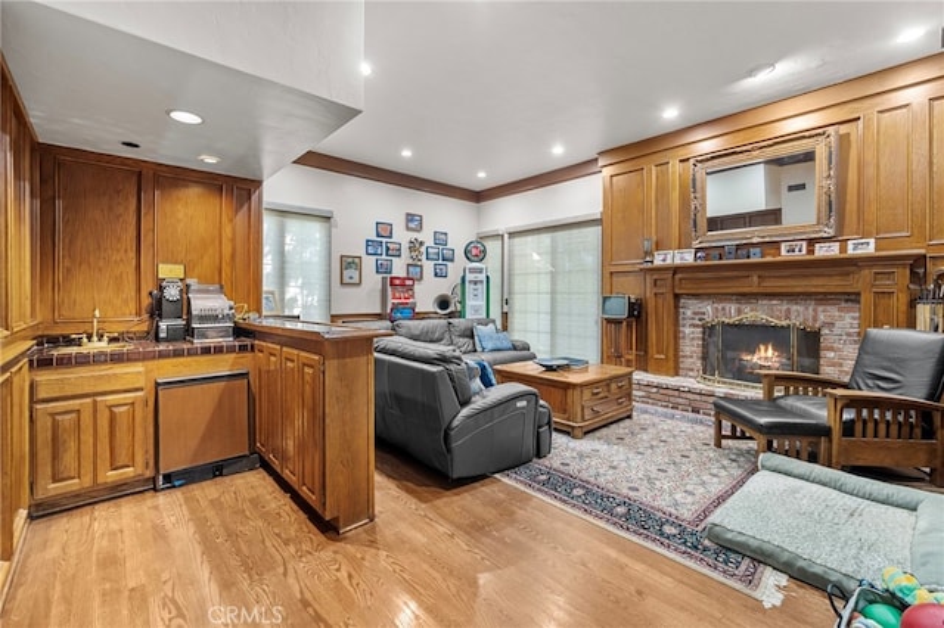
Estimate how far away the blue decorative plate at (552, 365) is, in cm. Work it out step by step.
Opposite edges: (536, 364), (569, 364)
Actual span: about 33.2 cm
Span in the image = 569 - 536 = 33 px
Focal length: about 440 px
Depth = focal length * actual span / span in the image = 440 * 33.2 / 33 = 442.7 cm
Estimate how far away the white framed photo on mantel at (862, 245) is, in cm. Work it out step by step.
Opposite edges: (846, 246), (875, 245)
Actual span: about 25.3 cm
Span in the image = sqrt((875 - 846)^2 + (246 - 245)^2) = 29 px
Depth = focal length * actual span / span in the image = 440 * 25.3 / 29 = 383.9 cm
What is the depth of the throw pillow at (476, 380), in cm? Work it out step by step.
Opposite edges: (466, 359), (477, 395)
Actual span: about 26.6 cm
Span in the image = sqrt((477 - 466)^2 + (395 - 359)^2) = 38 px
Depth = focal length * actual span / span in the image = 440 * 26.6 / 38 = 308.0 cm
